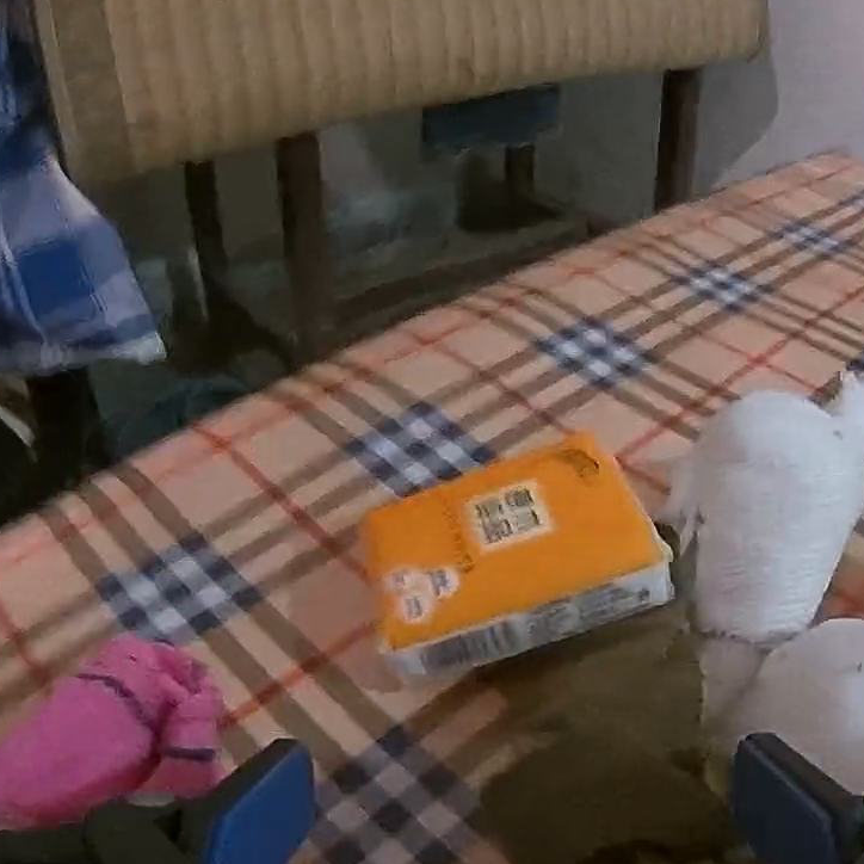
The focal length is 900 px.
If this image were projected onto a thin translucent screen, which side of the sock at column 102, row 742 would the orange tissue pack seem to be on, left or right, to someone standing behind the screen?

left

Is the x-value of the sock at column 102, row 742 larger than that of the orange tissue pack in the image?

no

Rejecting the object shown higher in the frame, which of the orange tissue pack or the sock at column 102, row 742 would be chosen?

the sock

Counting pixel rows from the top of the image, which of the sock at column 102, row 742 or the orange tissue pack has the higher row index?

the sock

